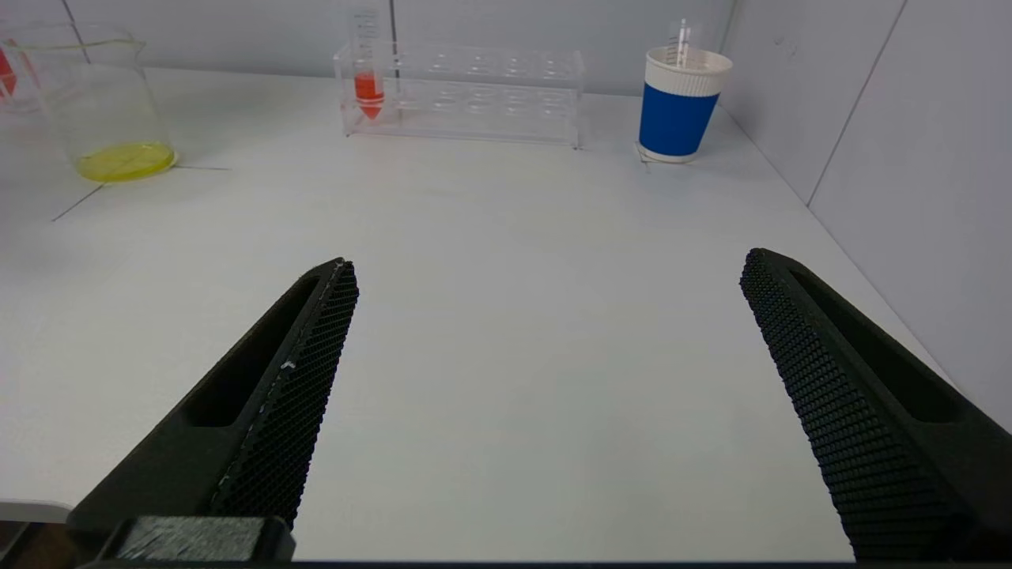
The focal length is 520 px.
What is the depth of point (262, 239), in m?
0.367
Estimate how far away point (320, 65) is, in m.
0.657
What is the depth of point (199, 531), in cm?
6.0
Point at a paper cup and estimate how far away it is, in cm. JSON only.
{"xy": [683, 89], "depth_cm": 45.0}
